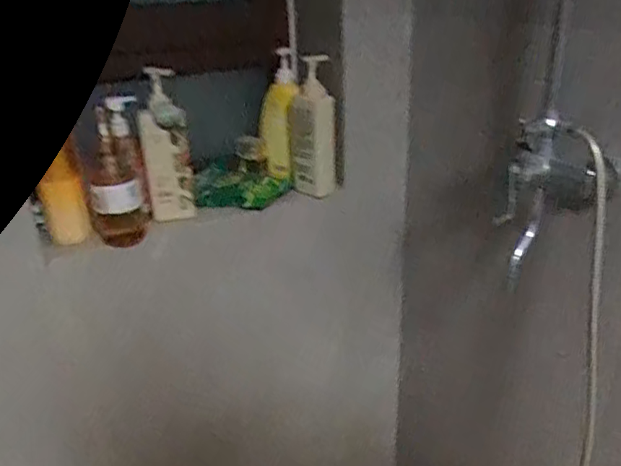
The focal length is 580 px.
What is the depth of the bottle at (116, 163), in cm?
92.3
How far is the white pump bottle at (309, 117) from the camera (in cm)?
108.0
